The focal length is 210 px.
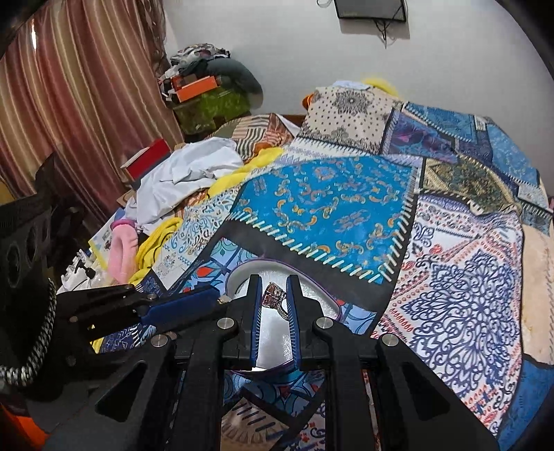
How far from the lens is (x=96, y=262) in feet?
2.07

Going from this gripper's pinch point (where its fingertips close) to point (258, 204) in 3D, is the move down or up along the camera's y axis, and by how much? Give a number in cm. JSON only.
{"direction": "up", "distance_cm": 6.8}

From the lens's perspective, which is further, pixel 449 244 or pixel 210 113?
pixel 210 113

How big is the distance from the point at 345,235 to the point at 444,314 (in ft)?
0.45

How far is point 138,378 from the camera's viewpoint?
48 mm

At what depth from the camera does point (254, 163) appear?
1.674 feet

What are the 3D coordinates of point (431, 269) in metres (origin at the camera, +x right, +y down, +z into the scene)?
(0.154, 0.038, 0.158)

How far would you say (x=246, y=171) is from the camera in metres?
0.47

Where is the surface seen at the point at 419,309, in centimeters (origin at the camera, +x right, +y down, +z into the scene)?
(11.8, 6.3, 13.0)

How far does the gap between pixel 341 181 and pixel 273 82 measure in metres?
1.48

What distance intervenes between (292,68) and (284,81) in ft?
0.43

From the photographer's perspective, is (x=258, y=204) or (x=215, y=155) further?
(x=215, y=155)

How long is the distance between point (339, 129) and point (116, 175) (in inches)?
62.85

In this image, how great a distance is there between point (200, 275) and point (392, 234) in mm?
213

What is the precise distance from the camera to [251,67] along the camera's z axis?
1301mm

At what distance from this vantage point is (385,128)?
439mm

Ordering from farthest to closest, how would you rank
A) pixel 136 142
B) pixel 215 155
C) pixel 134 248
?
pixel 136 142 → pixel 215 155 → pixel 134 248

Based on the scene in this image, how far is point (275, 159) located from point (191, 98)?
1162 mm

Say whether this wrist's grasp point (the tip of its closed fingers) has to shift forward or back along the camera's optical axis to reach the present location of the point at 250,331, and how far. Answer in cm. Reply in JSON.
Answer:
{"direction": "back", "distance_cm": 5.3}

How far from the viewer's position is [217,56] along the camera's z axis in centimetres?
115.1

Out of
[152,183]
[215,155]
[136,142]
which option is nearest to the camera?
[152,183]

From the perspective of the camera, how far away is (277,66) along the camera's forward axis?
1.21m

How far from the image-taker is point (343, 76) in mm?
1051

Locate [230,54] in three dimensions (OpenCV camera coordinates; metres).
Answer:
(-0.312, -1.399, 1.265)

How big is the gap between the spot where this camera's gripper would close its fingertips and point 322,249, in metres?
0.11

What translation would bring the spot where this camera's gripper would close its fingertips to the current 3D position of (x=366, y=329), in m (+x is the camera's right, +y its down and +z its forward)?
(0.078, 0.045, 0.019)

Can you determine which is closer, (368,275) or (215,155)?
(368,275)
